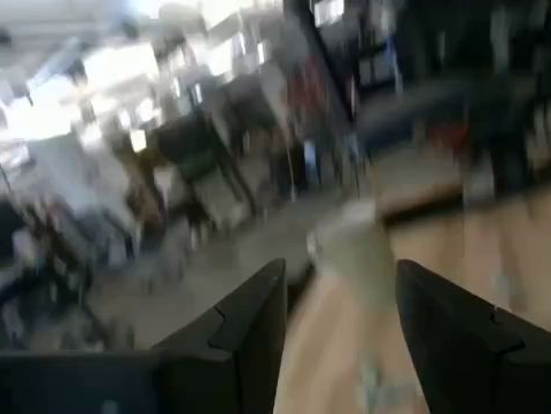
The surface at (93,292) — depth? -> approximately 12.4 feet
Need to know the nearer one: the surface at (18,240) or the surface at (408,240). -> the surface at (408,240)
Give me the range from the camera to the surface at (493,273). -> approximately 1.4 feet
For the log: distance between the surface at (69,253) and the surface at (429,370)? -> approximately 12.9 feet
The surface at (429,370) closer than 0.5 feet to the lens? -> yep
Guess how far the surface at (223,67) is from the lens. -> approximately 11.6 feet
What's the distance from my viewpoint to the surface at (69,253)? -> approximately 11.5 feet
